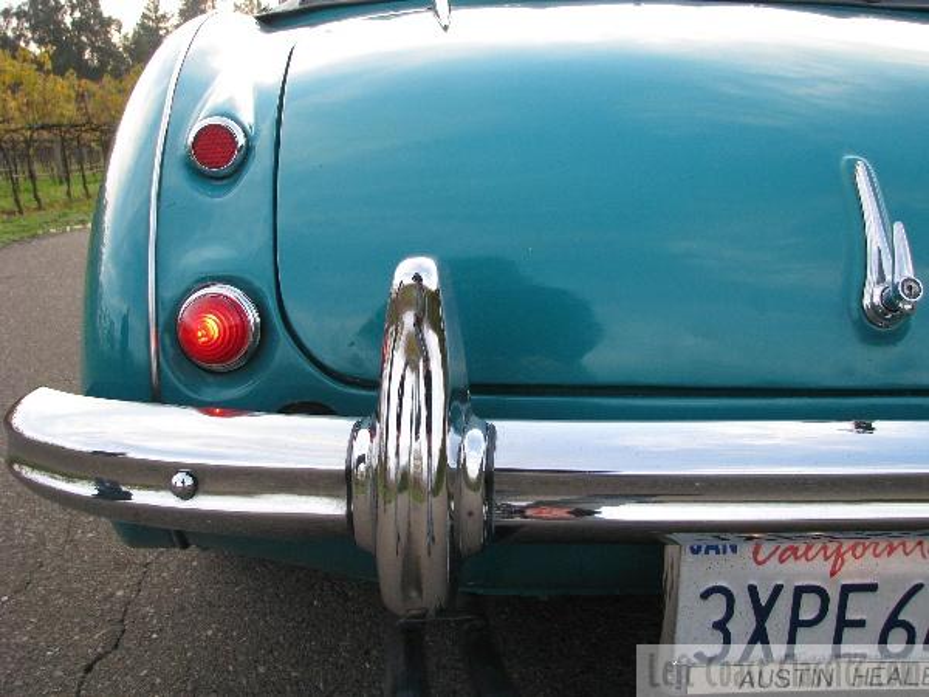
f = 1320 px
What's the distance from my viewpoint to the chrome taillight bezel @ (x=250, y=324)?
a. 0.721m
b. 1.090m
b
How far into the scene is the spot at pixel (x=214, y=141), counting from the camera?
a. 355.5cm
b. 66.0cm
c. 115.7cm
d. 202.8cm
c
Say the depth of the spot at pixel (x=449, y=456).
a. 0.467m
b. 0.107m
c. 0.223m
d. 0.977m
d
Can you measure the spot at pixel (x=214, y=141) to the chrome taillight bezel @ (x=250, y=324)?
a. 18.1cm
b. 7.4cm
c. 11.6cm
a
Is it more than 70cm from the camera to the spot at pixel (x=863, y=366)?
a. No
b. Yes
b
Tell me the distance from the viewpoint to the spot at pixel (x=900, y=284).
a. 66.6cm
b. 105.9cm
b
